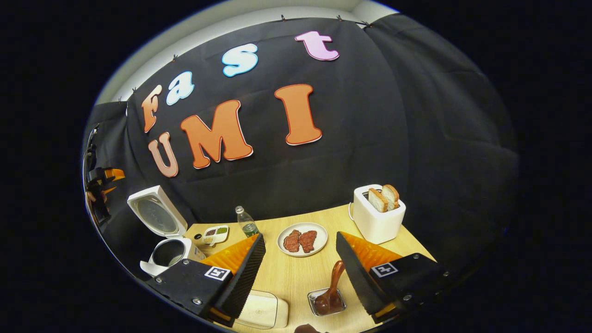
(1) Straight-line distance, the point at (256, 60) to the point at (198, 167)?
Options: 15 inches | 26 inches | 8 inches
Solution: 26 inches
(2) Camera distance of the point at (198, 167)?
Options: 43 inches | 128 inches | 74 inches | 25 inches
Solution: 25 inches
(3) Is the point at (351, 224) less than 11 inches from the camera?
Options: Yes | No
Solution: No
(4) Please verify whether the lens is less than 10 inches from the point at (343, 132).
Options: No | Yes
Solution: No
(5) does the camera sit more than 10 inches from the point at (193, 97)
Options: Yes | No
Solution: Yes
(6) Camera-to-point at (252, 194) range?
Options: 61 inches | 28 inches
Solution: 28 inches
